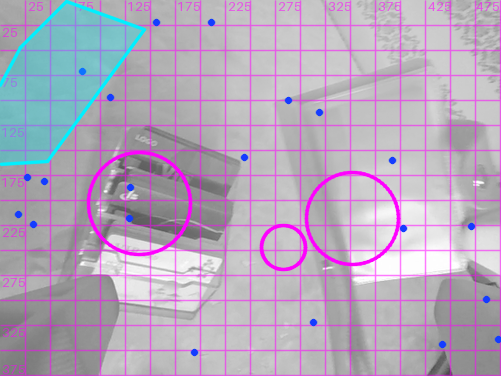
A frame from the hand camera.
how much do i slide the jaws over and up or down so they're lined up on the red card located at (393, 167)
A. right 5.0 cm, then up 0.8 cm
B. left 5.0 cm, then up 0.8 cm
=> A. right 5.0 cm, then up 0.8 cm
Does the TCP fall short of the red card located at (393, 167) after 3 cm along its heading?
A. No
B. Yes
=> B. Yes
